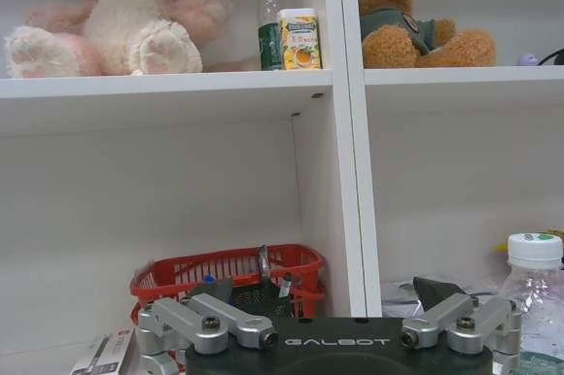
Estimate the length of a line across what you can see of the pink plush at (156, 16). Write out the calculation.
Physical size ≈ 24.7 cm
Endpoints: (26, 20), (228, 14)
Size in the image = √((228 − 26)² + (20 − 14)²) = 202 px
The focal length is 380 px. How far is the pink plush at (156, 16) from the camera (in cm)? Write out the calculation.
Depth = focal length × physical size ÷ size in the image = 380 × 24.7 ÷ 202 = 46.5 cm
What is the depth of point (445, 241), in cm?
72.3
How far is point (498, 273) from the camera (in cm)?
74.5
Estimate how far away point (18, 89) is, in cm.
34.7
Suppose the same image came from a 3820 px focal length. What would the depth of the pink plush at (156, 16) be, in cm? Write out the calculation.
Depth = focal length × physical size ÷ size in the image = 3820 × 24.7 ÷ 202 = 467.1 cm
